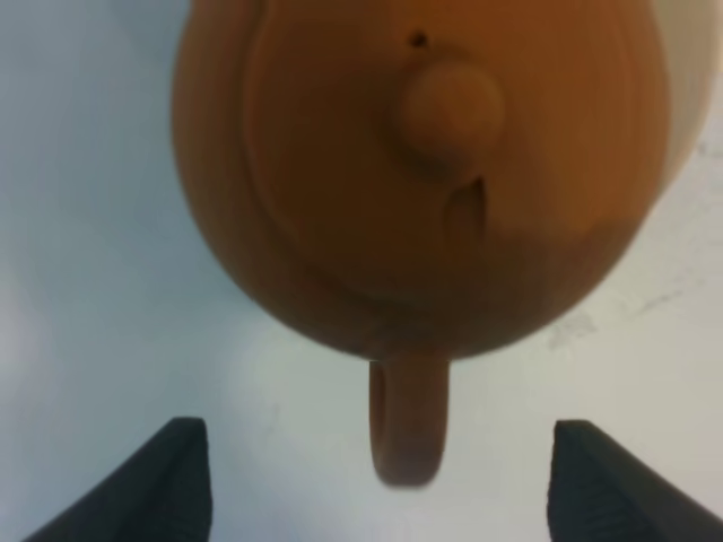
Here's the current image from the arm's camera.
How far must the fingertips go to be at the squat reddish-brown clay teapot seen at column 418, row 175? About 5.0 centimetres.
